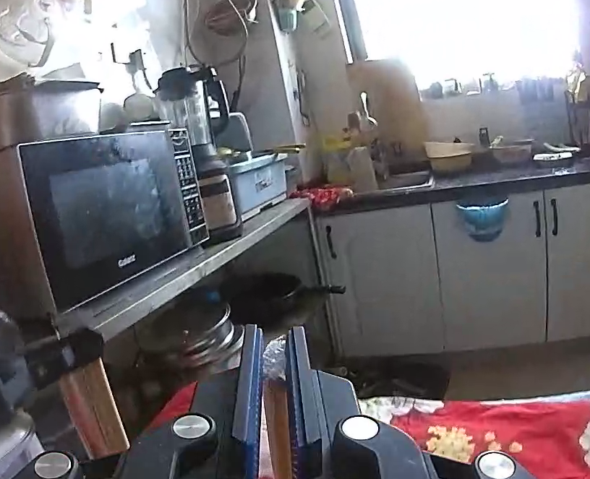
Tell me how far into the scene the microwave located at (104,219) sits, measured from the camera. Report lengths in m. Around 0.689 metres.
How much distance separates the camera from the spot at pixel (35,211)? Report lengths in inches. Around 21.7 inches.
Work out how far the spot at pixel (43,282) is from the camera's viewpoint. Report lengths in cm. Around 56.3 centimetres.
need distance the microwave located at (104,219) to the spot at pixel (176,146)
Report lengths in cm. Around 28.2 centimetres.
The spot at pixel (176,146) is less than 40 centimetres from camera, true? Nope.
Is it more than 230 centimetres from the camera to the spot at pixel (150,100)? Nope.
